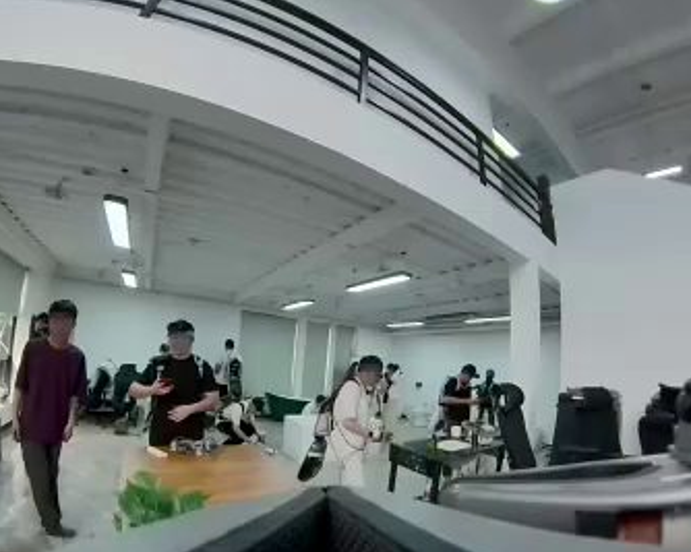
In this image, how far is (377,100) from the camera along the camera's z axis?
252.2 centimetres

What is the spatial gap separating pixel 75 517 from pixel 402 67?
5.12 m

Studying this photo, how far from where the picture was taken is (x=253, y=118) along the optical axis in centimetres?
157.8

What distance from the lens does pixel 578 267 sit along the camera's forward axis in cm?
360.7

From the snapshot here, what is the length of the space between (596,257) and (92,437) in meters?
7.59

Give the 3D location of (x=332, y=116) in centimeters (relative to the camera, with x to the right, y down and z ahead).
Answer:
(-7.3, -97.6, 187.1)

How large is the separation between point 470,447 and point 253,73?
123.94 inches

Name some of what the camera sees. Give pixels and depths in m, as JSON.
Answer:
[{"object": "plant", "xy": [158, 497], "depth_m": 0.321}]

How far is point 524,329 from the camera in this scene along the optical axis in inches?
120.16

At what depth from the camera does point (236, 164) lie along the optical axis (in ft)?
7.78

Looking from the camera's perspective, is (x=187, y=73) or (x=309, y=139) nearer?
(x=187, y=73)

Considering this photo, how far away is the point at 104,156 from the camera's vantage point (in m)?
2.10

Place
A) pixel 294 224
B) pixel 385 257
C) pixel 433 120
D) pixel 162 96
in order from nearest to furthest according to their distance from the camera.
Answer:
pixel 162 96, pixel 433 120, pixel 294 224, pixel 385 257

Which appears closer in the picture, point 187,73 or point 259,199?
point 187,73

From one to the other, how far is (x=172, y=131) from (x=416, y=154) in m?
1.71

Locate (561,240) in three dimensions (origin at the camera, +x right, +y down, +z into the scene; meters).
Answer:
(2.909, -0.572, 3.874)

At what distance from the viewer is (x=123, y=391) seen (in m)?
4.40

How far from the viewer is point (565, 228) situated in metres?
3.86
